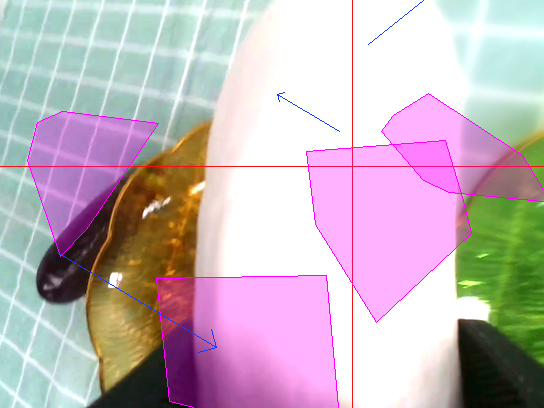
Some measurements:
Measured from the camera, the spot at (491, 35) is 31 cm away.
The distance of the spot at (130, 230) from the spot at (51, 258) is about 7 cm.
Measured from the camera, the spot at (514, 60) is 30 cm away.
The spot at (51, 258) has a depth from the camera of 44 cm.
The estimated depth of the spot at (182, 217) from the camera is 42 cm.
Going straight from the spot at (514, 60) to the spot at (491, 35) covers 2 cm.
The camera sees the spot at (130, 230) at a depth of 42 cm.
